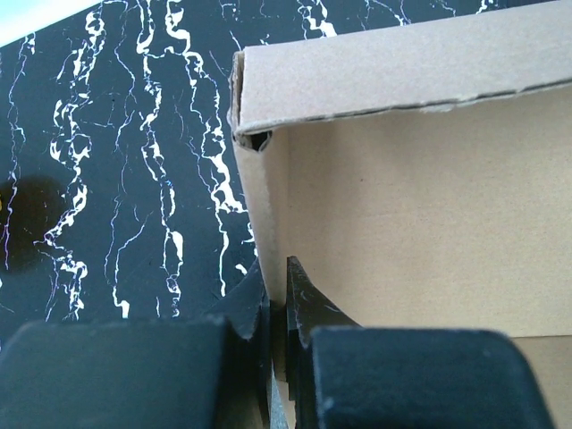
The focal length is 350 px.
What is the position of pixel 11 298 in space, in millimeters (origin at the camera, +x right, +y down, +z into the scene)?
(-263, 77, 328)

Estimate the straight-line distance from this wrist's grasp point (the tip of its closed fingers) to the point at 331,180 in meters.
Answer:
0.05

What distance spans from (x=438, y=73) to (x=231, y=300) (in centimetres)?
7.8

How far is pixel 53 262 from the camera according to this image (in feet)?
1.08

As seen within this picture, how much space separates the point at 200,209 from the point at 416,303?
19.5 cm

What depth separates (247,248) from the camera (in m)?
0.28

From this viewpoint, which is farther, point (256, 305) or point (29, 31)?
point (29, 31)

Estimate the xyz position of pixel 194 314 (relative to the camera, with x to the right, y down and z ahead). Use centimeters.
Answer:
(-7.4, 7.7, 27.8)

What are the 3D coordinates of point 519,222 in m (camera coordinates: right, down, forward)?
(0.116, 0.002, 0.173)

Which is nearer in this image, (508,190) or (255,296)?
(255,296)

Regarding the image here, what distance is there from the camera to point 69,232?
0.33 metres

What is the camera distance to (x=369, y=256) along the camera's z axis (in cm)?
18.0

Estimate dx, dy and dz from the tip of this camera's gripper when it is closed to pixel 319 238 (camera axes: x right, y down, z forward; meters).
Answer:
(0.018, -0.009, 0.027)

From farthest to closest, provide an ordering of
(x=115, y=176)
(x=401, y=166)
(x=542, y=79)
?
(x=115, y=176), (x=401, y=166), (x=542, y=79)

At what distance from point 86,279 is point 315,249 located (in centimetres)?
24.2

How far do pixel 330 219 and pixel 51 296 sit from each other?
0.944ft

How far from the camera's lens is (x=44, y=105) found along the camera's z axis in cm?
39.7

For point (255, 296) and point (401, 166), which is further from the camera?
point (401, 166)

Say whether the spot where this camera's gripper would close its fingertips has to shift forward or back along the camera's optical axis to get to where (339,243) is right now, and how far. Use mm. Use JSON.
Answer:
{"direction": "forward", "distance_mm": 29}

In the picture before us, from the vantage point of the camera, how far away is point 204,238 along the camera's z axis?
11.65 inches

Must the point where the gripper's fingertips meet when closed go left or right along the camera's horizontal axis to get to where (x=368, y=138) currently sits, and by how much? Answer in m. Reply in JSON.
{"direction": "right", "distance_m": 0.039}

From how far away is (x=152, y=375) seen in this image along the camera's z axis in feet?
0.10

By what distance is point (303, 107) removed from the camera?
0.267 feet

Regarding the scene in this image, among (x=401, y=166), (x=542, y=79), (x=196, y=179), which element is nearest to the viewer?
(x=542, y=79)

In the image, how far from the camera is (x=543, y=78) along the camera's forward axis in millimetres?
79

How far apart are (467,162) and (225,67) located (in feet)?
0.87

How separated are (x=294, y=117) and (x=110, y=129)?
34.4 cm
